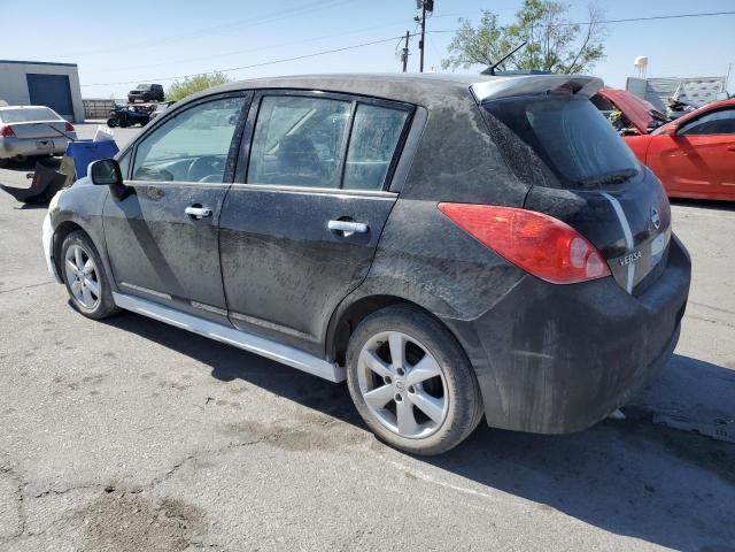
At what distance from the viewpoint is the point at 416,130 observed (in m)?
2.69

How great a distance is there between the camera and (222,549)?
7.54ft

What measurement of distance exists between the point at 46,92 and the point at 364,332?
50.4 meters

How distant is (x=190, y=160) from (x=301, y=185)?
106cm

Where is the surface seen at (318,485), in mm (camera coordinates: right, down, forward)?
(-217, 931, 2662)

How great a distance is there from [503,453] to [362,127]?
1726 mm

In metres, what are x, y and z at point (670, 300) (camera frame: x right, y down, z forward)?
(1.39, 0.11, 2.75)

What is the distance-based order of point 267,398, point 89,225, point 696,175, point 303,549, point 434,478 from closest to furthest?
1. point 303,549
2. point 434,478
3. point 267,398
4. point 89,225
5. point 696,175

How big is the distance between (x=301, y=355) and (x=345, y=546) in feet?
3.54

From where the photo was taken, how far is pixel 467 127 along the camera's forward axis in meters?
2.55

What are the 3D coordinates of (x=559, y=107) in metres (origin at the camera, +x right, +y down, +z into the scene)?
(0.90, -0.78, 2.79)

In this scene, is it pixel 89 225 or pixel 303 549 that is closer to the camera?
pixel 303 549

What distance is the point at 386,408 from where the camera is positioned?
117 inches

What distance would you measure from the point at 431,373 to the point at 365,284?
0.49m

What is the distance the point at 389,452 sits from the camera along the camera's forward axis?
2.93 metres

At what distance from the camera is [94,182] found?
153 inches

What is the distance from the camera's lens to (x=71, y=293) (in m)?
4.70

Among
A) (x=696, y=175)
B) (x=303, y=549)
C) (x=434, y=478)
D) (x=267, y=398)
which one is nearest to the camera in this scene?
(x=303, y=549)

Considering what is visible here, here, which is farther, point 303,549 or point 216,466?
point 216,466

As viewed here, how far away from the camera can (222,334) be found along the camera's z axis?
11.5ft

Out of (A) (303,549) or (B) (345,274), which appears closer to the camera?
(A) (303,549)

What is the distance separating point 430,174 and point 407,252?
0.36 m

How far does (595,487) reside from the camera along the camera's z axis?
105 inches
